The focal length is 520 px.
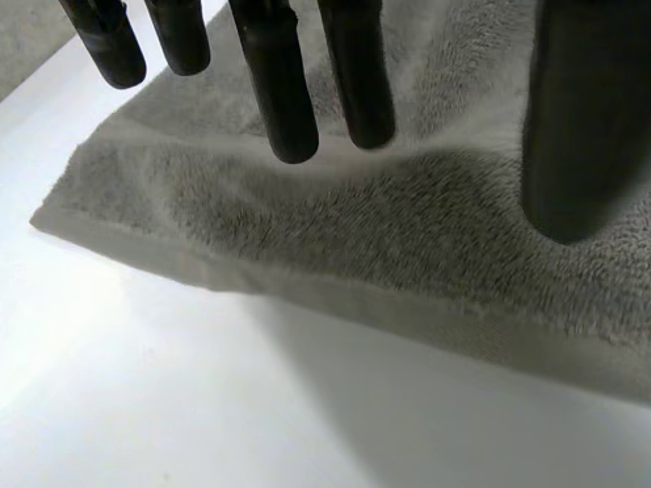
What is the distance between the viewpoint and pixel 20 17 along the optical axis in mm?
649

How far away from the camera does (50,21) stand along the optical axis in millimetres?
668

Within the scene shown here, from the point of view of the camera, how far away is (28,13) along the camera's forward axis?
651 millimetres

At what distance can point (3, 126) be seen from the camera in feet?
1.946

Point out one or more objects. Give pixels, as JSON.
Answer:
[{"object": "counter", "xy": [185, 427]}, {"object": "towel", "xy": [448, 231]}]
